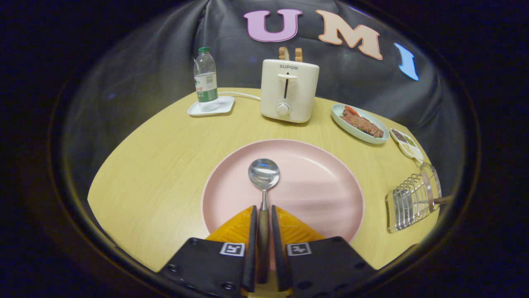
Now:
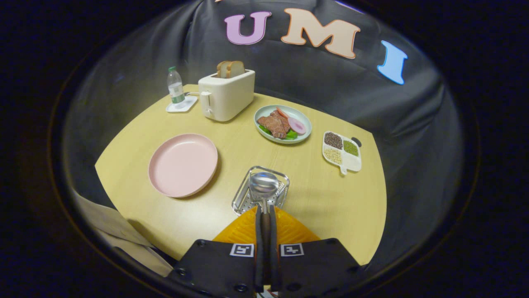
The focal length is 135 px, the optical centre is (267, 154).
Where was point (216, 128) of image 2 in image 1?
[295, 133]
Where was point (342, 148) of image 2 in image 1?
[407, 142]
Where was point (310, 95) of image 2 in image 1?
[351, 95]
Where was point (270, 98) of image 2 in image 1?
[319, 99]
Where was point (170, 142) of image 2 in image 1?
[235, 157]
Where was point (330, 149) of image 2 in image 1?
[403, 144]
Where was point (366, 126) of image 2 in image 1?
[399, 120]
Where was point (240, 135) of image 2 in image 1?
[334, 139]
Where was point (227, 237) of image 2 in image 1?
on the gripper
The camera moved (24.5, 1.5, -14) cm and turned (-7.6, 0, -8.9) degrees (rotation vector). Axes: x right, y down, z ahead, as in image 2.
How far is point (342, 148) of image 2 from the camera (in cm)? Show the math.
Same point in image 1: (407, 142)
Lens distortion: too large to triangulate
Estimated depth ≈ 41.3 cm
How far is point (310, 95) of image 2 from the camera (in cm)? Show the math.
Same point in image 1: (351, 95)
Lens distortion: too large to triangulate
Estimated depth ≈ 60.9 cm
